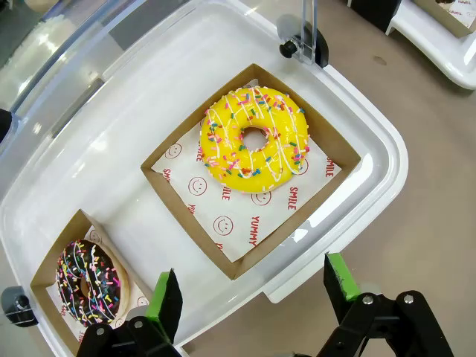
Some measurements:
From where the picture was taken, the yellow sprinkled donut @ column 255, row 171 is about 213 mm away.
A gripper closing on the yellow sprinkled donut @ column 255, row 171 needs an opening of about 89 mm.
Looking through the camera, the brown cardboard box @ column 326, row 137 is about 223 mm away.
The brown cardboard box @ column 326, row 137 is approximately 151 mm in width.
